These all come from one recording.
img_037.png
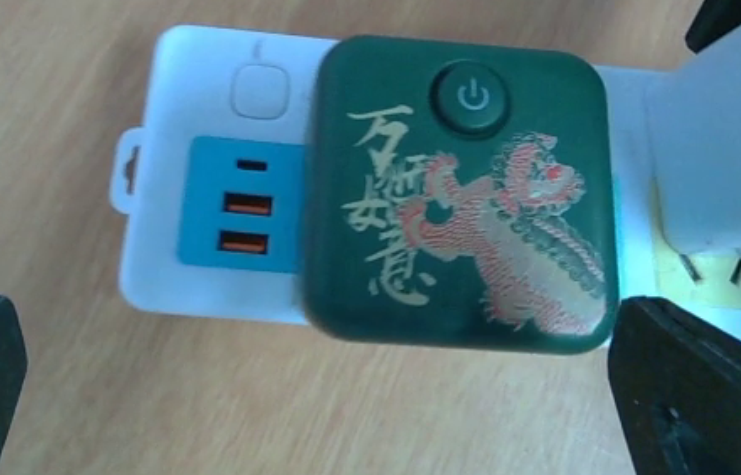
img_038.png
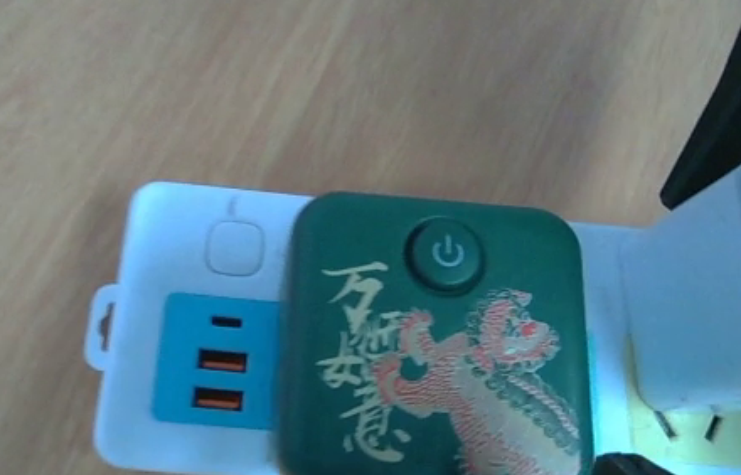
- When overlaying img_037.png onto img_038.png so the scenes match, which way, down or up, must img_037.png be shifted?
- Down
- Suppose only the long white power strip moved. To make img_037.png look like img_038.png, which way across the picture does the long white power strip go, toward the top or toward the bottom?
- Toward the bottom
